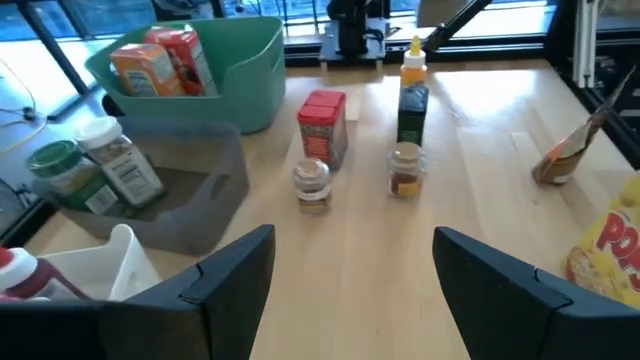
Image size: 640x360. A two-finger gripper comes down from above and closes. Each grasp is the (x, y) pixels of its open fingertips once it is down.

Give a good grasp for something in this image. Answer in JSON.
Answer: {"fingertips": [[286, 192], [339, 183]]}

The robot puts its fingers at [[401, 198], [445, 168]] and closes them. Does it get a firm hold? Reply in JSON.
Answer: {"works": false, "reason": "slips"}

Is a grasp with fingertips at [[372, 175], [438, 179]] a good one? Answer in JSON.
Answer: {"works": true}

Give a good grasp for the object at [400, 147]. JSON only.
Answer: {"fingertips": [[378, 170], [432, 175]]}

